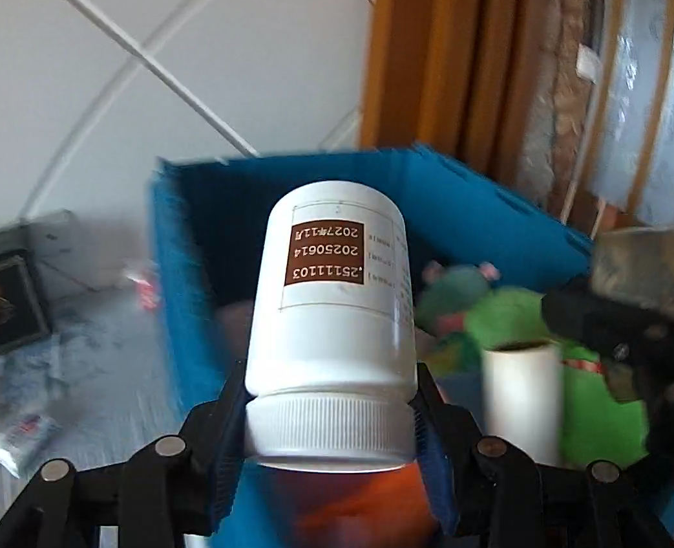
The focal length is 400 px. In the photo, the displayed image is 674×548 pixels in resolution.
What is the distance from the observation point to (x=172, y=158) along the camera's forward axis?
2.128ft

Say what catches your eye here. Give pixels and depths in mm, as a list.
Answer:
- white bottle (335, 285): 101 mm
- blue container (497, 214): 458 mm
- white paper roll (523, 395): 200 mm
- small packet (22, 434): 371 mm

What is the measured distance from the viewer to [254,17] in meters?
0.584

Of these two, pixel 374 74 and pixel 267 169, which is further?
pixel 374 74

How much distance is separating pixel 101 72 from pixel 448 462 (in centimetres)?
68.6

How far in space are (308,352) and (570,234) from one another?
0.379 m

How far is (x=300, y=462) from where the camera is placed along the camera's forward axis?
9.2 centimetres

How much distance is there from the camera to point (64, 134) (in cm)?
51.3

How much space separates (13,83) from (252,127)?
452mm

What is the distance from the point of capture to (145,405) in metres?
0.480

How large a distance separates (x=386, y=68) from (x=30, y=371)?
80.6cm

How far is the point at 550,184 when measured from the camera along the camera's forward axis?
1.007 meters

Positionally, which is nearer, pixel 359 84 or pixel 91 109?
pixel 91 109

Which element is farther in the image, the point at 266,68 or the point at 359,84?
the point at 359,84

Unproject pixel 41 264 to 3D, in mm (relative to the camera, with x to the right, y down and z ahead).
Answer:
(-542, -14, 586)

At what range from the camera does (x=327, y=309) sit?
0.098 m

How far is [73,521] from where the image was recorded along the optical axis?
0.175 ft

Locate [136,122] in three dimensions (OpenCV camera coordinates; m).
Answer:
(-0.337, -0.255, 0.577)
